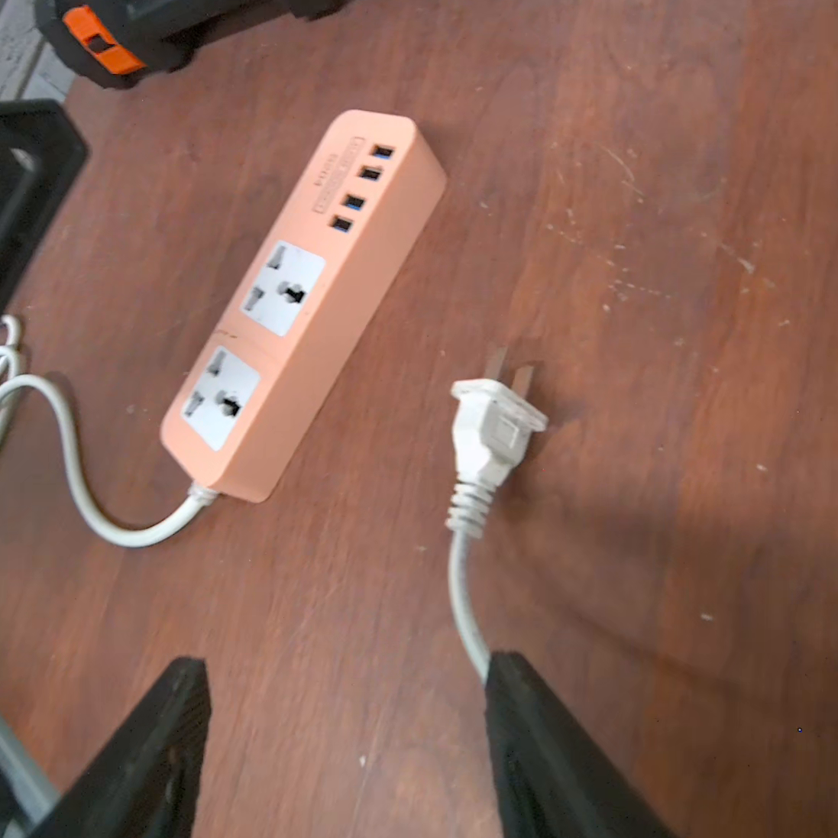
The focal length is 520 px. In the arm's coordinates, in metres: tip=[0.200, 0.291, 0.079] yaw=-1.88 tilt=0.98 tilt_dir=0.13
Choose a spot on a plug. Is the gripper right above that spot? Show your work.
Plug: at (493, 426)
Where the gripper would land: (491, 664)
Gap right in the image ~ 0.014 m
Gap up in the image ~ 0.061 m
Image right, in the arm's axes = (cos(yaw), sin(yaw)) = (cos(-1.88), sin(-1.88)) = (-0.304, -0.953)
Image up, in the arm's axes = (-sin(yaw), cos(yaw)) = (0.953, -0.304)
Move = gap right * image right + gap up * image up = 0.014 * (-0.304, -0.953) + 0.061 * (0.953, -0.304) = (0.054, -0.032) m
Target = tip + move = (0.200, 0.291) + (0.054, -0.032) = (0.254, 0.259) m
Distance to move = sqrt(0.054**2 + (-0.032)**2) = 0.063 m
Lined up (within 0.02 m)? 0.063 >= 0.02, so no
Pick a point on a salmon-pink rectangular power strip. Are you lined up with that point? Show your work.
Salmon-pink rectangular power strip: at (371, 184)
Where the gripper would land: (491, 664)
Gap right in the image ~ -0.021 m
Gap up in the image ~ 0.159 m
Image right, in the arm's axes = (cos(yaw), sin(yaw)) = (cos(-1.88), sin(-1.88)) = (-0.304, -0.953)
Image up, in the arm's axes = (-sin(yaw), cos(yaw)) = (0.953, -0.304)
Move = gap right * image right + gap up * image up = -0.021 * (-0.304, -0.953) + 0.159 * (0.953, -0.304) = (0.158, -0.028) m
Target = tip + move = (0.200, 0.291) + (0.158, -0.028) = (0.358, 0.263) m
Distance to move = sqrt(0.158**2 + (-0.028)**2) = 0.160 m
Lined up (within 0.02 m)? 0.160 >= 0.02, so no
